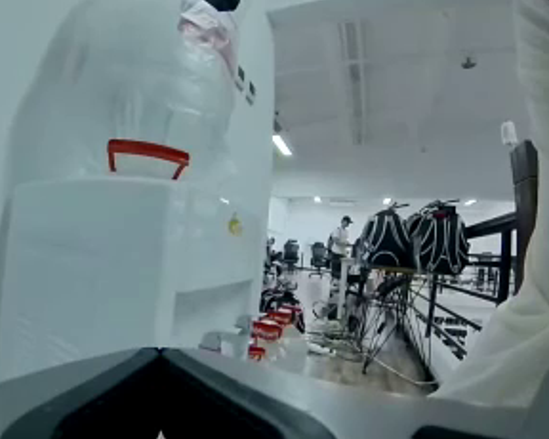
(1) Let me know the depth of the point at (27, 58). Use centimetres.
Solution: 27.9 cm or so.
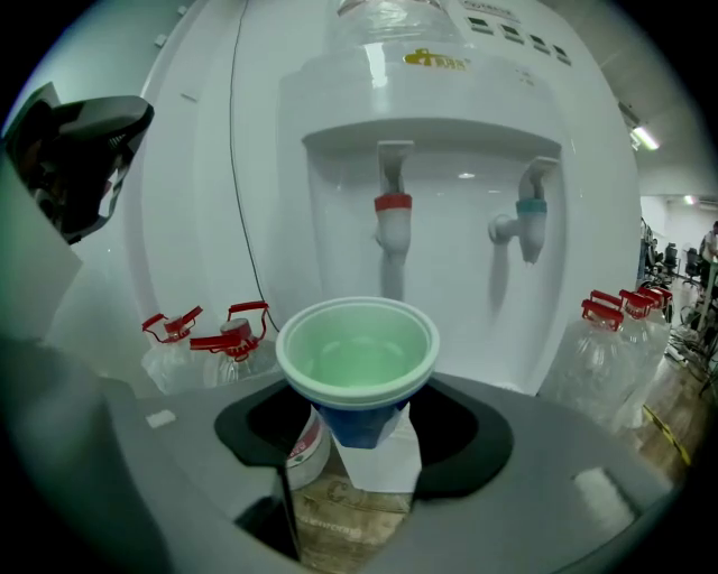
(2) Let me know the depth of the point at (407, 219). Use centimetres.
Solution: 9.9 cm or so.
